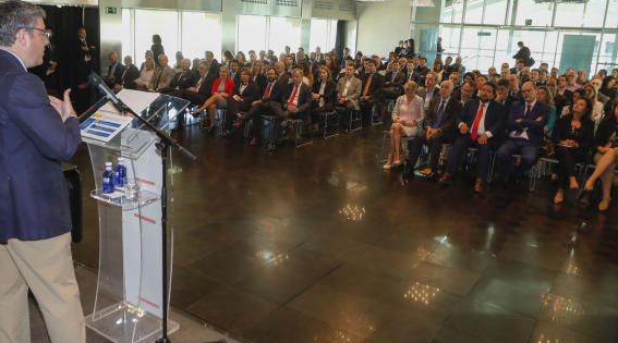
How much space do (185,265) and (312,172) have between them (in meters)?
3.18

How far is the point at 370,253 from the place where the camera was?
15.0ft

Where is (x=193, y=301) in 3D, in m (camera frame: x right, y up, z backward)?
(-0.78, -0.87, -3.54)

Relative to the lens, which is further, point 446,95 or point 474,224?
point 446,95

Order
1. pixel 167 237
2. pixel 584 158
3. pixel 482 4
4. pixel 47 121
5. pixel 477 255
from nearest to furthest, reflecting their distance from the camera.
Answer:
pixel 47 121 < pixel 167 237 < pixel 477 255 < pixel 584 158 < pixel 482 4

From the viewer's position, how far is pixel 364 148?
8630 mm

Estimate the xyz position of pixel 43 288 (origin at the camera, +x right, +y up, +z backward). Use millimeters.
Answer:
(-1097, -481, -2108)

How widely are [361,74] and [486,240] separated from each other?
6574 millimetres

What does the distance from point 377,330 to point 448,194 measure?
3366 millimetres

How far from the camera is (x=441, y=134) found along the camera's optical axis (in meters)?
7.00

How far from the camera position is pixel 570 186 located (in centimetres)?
657

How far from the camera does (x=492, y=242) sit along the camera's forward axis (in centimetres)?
504

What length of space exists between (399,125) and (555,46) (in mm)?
13063

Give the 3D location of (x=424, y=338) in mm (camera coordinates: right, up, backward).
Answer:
(677, -999, -3343)

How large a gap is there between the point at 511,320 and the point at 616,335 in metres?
0.60

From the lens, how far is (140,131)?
8.32 ft

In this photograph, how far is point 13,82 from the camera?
1.90m

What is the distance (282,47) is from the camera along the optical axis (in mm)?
17594

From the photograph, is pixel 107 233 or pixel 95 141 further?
pixel 107 233

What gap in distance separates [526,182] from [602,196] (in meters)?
0.90

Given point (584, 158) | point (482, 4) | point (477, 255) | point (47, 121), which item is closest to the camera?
point (47, 121)

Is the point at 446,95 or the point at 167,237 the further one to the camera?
the point at 446,95

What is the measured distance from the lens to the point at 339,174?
6992mm
